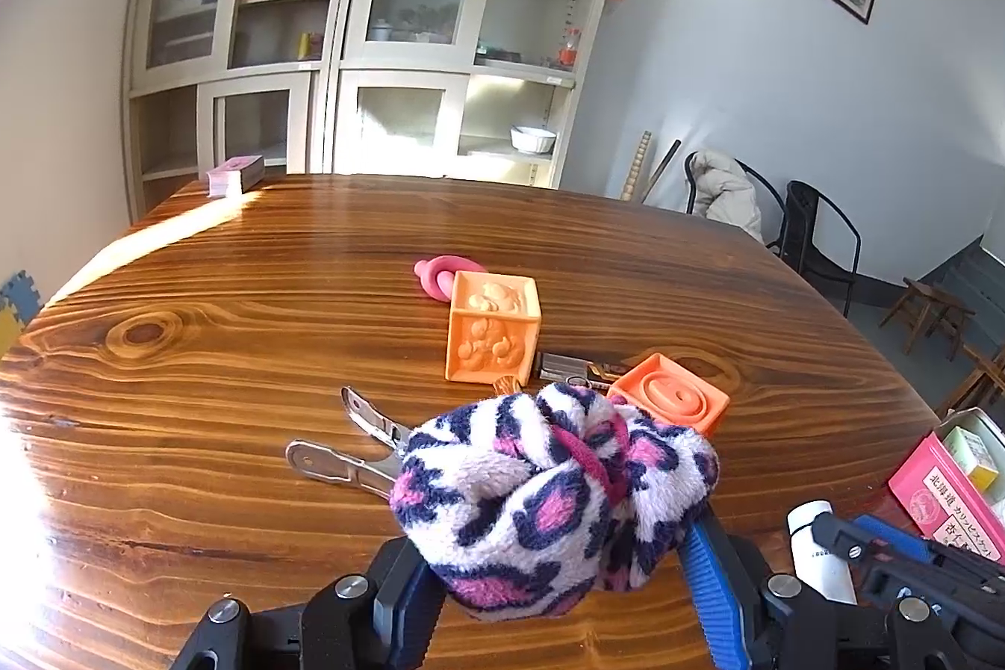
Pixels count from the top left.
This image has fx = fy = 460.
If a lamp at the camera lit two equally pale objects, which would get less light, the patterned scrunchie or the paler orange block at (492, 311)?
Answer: the paler orange block
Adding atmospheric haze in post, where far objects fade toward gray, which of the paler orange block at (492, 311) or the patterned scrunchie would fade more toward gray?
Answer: the paler orange block
